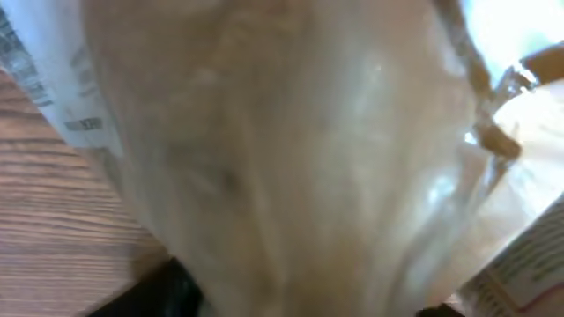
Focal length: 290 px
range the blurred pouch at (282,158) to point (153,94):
5 centimeters
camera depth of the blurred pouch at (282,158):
12 centimeters
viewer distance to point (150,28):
10 centimeters
